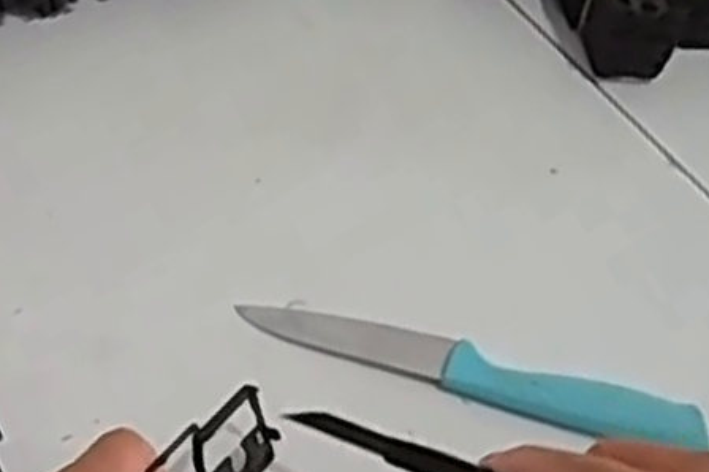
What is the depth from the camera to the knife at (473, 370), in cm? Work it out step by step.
Opposite edges: (235, 308), (708, 442)
Real span across the view ~ 19.6 cm
Apparent span = sqrt((708 - 235)**2 + (442 - 308)**2) = 492 px
Focal length ~ 1170 px
Depth = focal length * real span / apparent span = 1170 * 19.6 / 492 = 46.6 cm
